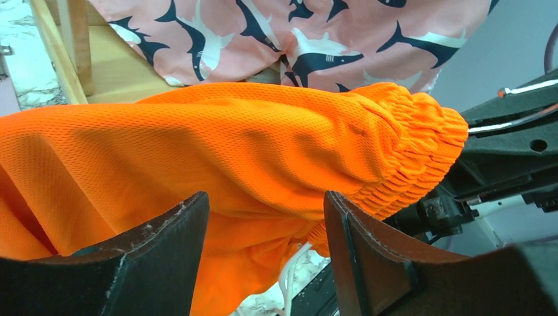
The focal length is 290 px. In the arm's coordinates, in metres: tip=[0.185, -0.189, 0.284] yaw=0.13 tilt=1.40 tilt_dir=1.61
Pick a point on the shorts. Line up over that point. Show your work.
Shorts: at (249, 145)
Going straight down, the gripper lands at: (267, 197)
Error right in the picture: about -0.020 m
Error up in the picture: about 0.014 m
Picture right, in the arm's axes = (cos(yaw), sin(yaw)) = (cos(0.13), sin(0.13)) = (0.992, 0.130)
Picture up, in the arm's axes = (-sin(yaw), cos(yaw)) = (-0.130, 0.992)
Move = error right * picture right + error up * picture up = -0.020 * (0.992, 0.130) + 0.014 * (-0.130, 0.992) = (-0.022, 0.011) m
Goal = tip + move = (0.185, -0.189) + (-0.022, 0.011) = (0.163, -0.178) m
Length of the move = sqrt((-0.022)^2 + 0.011^2) = 0.025 m
Already lined up (within 0.02 m)? 0.025 >= 0.02, so no
